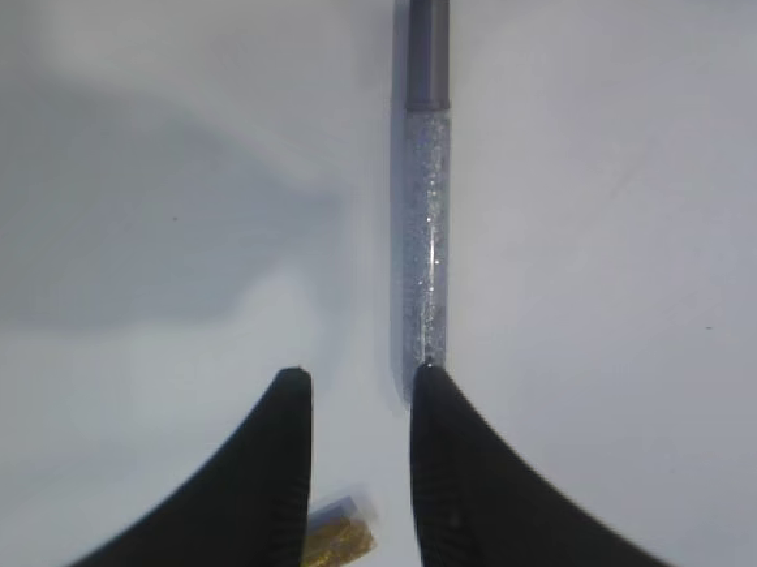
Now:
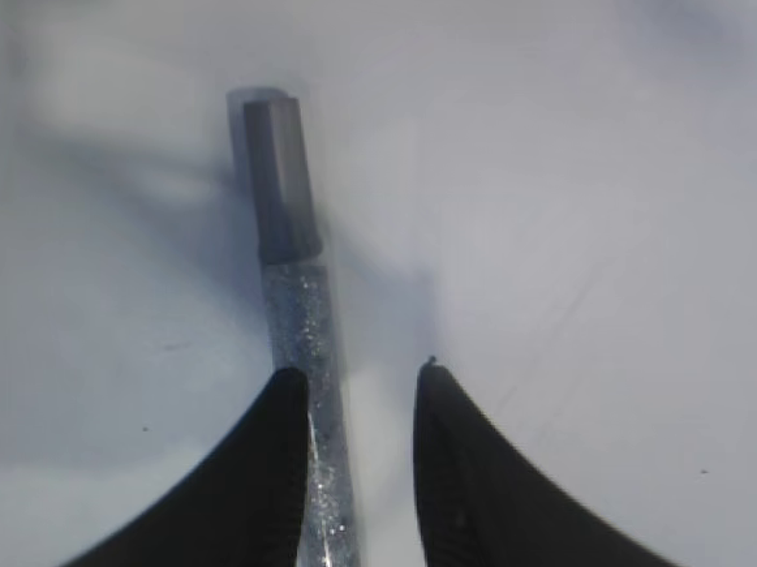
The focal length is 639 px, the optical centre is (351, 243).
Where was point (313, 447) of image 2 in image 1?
[426, 246]
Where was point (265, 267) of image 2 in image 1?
[407, 113]
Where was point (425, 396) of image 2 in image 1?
on the gripper
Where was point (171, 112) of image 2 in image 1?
out of view
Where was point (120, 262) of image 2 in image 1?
[309, 101]
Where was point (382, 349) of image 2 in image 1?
[479, 189]
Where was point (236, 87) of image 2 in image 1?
out of view
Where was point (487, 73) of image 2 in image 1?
out of view
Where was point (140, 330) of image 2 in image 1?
[314, 152]
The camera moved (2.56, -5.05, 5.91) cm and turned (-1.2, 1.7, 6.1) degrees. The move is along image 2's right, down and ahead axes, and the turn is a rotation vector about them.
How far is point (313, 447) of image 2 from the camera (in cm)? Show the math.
Same point in image 1: (426, 246)
Lens distortion: small
Without the rotation = (426, 246) rotated by (1.2, -1.7, -6.1) degrees = (406, 226)
Shift in y = 226 − 447 = -221 px
Pixels from centre = 226 − 243 = -17 px
Depth = (focal length × move down − pixels from centre × move ahead) ÷ shift = (639 × (-5.05) − (-17) × 5.91) ÷ (-221) = (-3226.95 − (-100.47)) ÷ (-221) = -3126.48 ÷ (-221) = 14.1 cm
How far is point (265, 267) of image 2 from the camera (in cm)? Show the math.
Same point in image 1: (407, 113)
Lens distortion: small
Without the rotation = (407, 113) rotated by (1.2, -1.7, -6.1) degrees = (373, 95)
Shift in y = 95 − 267 = -172 px
Pixels from centre = 95 − 243 = -148 px
Depth = (focal length × move down − pixels from centre × move ahead) ÷ shift = (639 × (-5.05) − (-148) × 5.91) ÷ (-172) = (-3226.95 − (-874.68)) ÷ (-172) = -2352.27 ÷ (-172) = 13.7 cm
